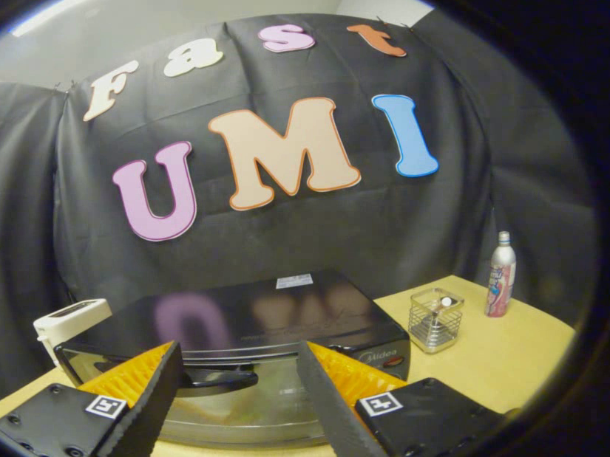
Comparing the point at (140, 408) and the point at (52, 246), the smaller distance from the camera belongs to the point at (140, 408).
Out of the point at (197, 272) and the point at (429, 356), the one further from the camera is the point at (197, 272).
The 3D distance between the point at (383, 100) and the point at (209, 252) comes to 74.5 cm.
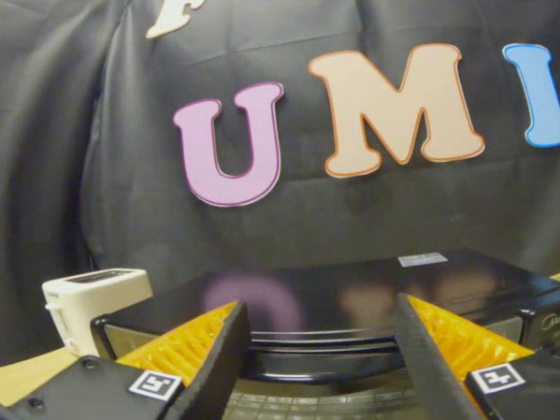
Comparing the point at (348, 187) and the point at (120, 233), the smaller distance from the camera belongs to the point at (348, 187).
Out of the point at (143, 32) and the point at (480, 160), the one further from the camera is the point at (143, 32).
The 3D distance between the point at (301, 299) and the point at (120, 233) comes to 71.3 cm.
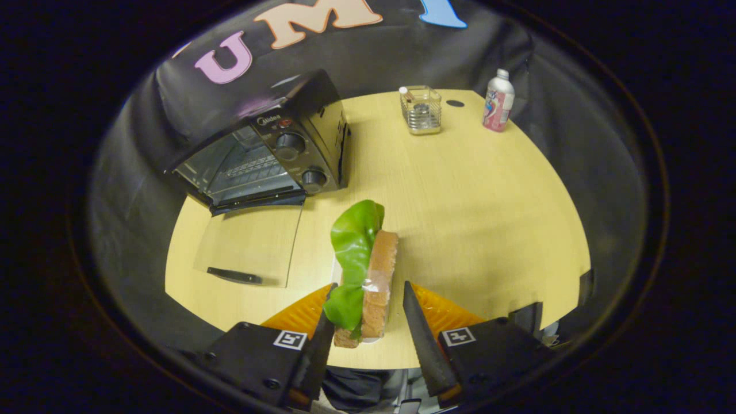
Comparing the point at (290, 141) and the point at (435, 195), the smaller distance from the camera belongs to the point at (290, 141).
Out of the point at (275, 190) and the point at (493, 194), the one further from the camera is the point at (275, 190).
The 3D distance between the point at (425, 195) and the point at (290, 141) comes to 22.1 cm.
